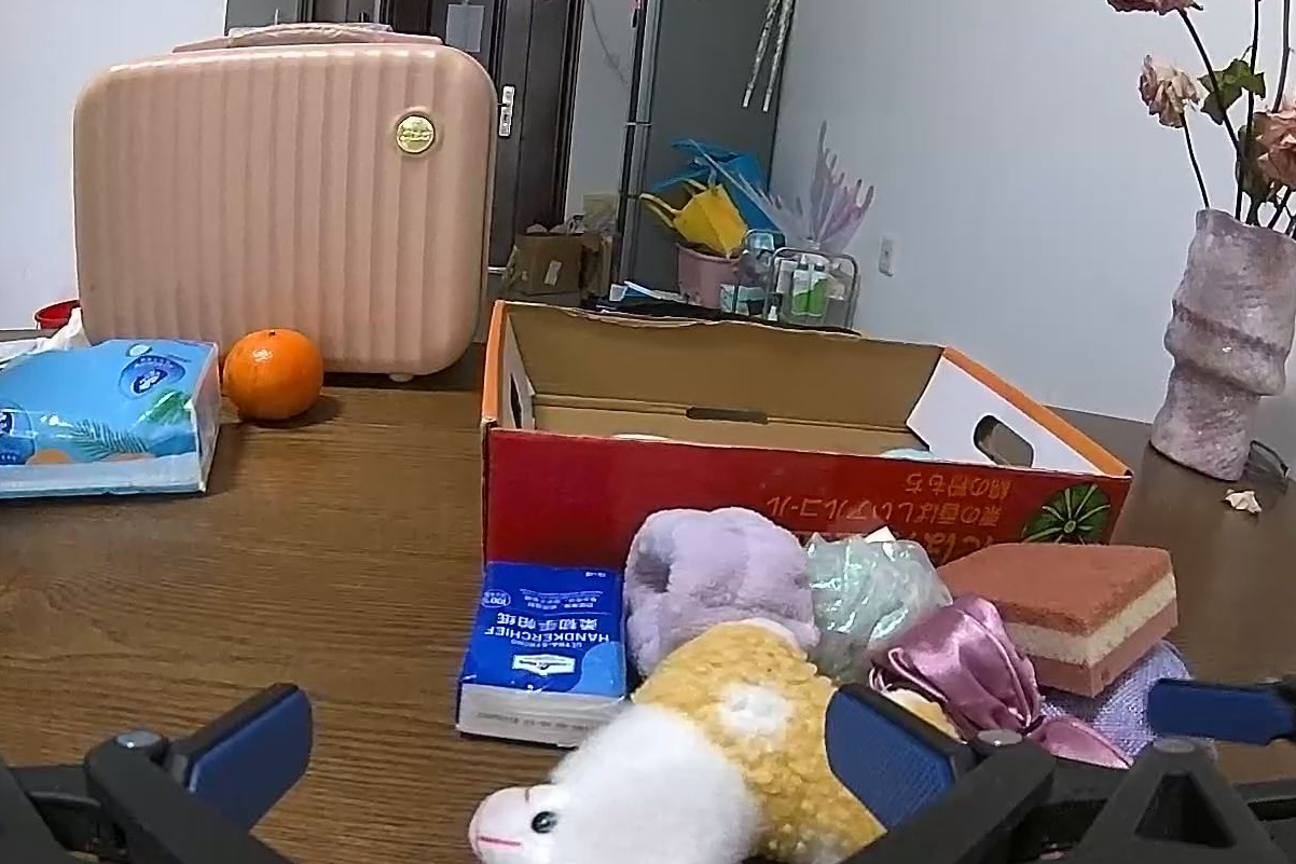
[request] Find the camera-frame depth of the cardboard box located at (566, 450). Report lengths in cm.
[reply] Roughly 31.3 cm
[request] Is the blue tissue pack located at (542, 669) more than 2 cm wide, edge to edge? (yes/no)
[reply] Yes
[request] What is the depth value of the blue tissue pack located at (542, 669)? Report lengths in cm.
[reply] Roughly 25.1 cm
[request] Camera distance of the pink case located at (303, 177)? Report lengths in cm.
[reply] Roughly 47.7 cm
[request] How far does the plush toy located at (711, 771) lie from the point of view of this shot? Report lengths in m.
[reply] Roughly 0.187 m
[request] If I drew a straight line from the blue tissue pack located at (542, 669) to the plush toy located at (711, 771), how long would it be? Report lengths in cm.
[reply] Roughly 7.8 cm
